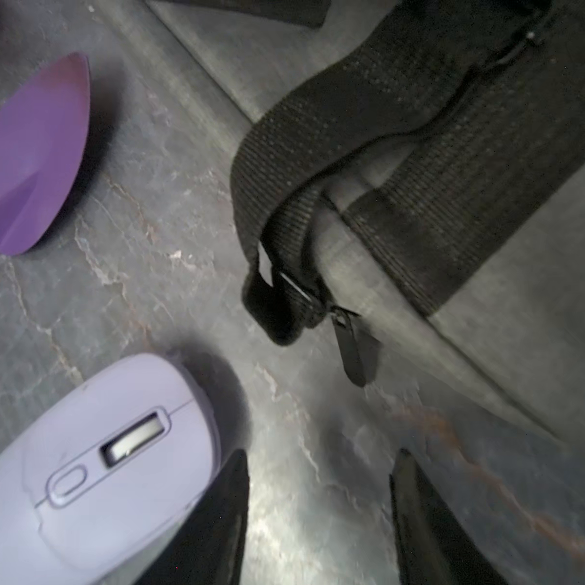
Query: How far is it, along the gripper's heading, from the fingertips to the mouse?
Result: Approx. 0.8 centimeters
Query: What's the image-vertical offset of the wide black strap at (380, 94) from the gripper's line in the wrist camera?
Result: Up by 9.2 centimeters
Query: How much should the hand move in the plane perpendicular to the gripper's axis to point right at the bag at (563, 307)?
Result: Right by 6.5 centimeters and up by 4.6 centimeters
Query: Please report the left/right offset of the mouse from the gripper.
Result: Left by 6.7 centimeters
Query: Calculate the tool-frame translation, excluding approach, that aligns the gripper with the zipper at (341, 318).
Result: Right by 0.8 centimeters and up by 3.5 centimeters
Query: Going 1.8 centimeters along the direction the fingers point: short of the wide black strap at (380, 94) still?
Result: Yep
